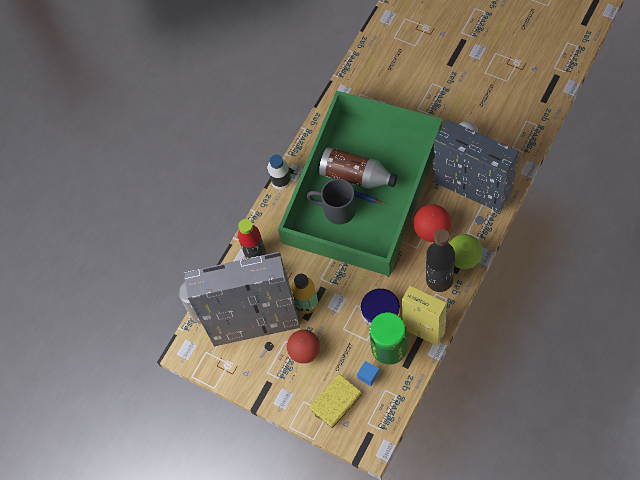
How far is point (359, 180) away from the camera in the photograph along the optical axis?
2379mm

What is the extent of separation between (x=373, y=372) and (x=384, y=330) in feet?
0.371

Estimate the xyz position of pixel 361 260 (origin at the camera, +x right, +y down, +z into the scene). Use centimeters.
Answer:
(9.1, 4.5, 230.6)

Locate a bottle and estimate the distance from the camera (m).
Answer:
(355, 169), 2.374 m

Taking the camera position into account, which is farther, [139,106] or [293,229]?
[139,106]

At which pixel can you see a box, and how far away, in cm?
[424,315], 212.7 cm

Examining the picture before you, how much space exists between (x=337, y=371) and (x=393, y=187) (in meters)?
0.458

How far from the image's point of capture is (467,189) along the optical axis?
2358 millimetres

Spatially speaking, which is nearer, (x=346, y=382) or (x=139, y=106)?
(x=346, y=382)

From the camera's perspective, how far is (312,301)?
2262 millimetres

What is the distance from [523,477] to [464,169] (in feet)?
3.696

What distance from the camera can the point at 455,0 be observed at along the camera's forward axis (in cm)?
262.7

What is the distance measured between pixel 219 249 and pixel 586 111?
1.297 m

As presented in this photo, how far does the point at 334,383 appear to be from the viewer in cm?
221.3

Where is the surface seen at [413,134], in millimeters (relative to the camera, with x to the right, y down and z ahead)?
(221, -249, 2473)

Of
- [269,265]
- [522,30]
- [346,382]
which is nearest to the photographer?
[269,265]

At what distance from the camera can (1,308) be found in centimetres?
335.9

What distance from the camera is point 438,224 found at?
2.294 m

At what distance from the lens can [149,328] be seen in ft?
10.780
